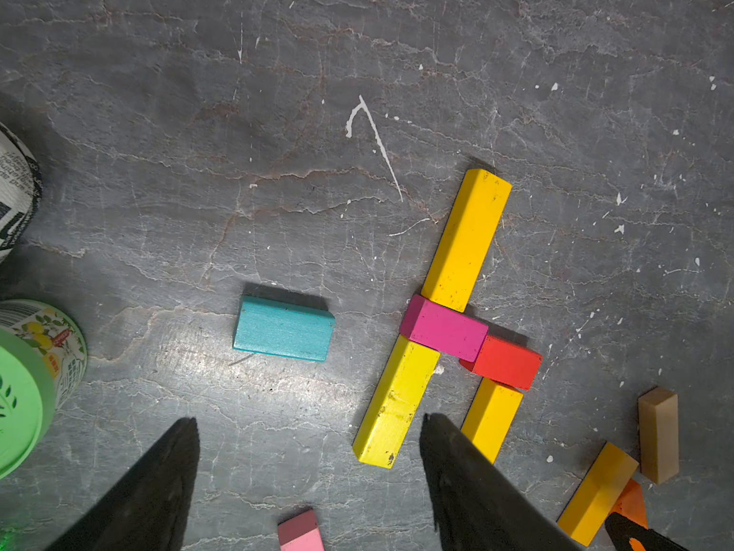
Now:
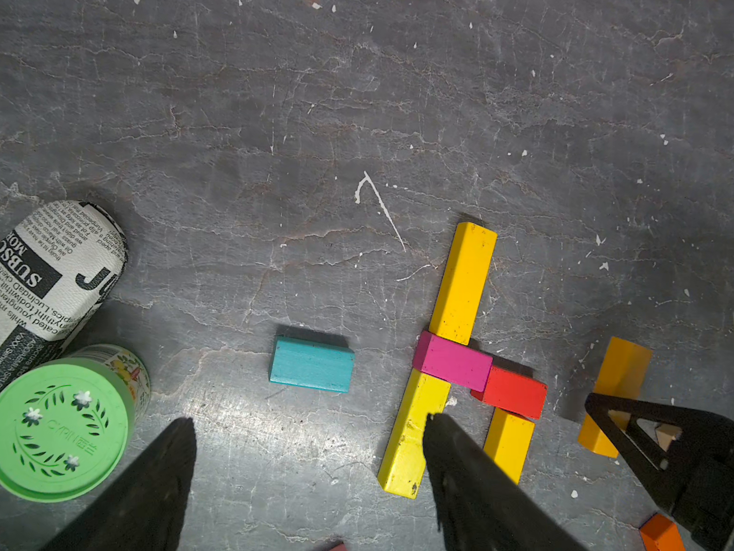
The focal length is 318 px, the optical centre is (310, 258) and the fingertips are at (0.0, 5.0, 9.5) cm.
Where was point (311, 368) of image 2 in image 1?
[283, 334]
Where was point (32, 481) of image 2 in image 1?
out of view
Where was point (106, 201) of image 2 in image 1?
[9, 112]
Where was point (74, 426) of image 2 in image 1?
out of view
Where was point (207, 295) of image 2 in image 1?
[155, 244]
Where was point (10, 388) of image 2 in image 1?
out of view
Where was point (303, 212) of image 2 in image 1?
[280, 144]
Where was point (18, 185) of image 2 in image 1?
out of view
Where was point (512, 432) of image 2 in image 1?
[499, 403]
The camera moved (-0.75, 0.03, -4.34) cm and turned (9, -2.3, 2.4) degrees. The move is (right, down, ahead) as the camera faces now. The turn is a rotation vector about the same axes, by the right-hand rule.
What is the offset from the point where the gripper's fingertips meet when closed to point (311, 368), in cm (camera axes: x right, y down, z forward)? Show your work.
Same point in image 1: (283, 334)
Lens distortion: small, but non-square pixels can throw off triangulation
Depth by eye ≈ 23.2 cm
Right of the camera ≈ 0.1 cm
Down from the camera ≈ 7.5 cm
Offset = (right, down, depth) − fingertips = (0.1, 7.5, 23.2) − (0.0, 5.0, 9.5) = (0.1, 2.5, 13.7) cm
Between the fingers? no
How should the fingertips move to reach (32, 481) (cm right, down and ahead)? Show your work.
Same point in image 1: out of view, so can't triangulate
Depth by eye ≈ 16.6 cm
Right of the camera ≈ -14.5 cm
Down from the camera ≈ 10.9 cm
Offset = (right, down, depth) − fingertips = (-14.5, 10.9, 16.6) − (0.0, 5.0, 9.5) = (-14.5, 5.9, 7.1) cm
Between the fingers? no
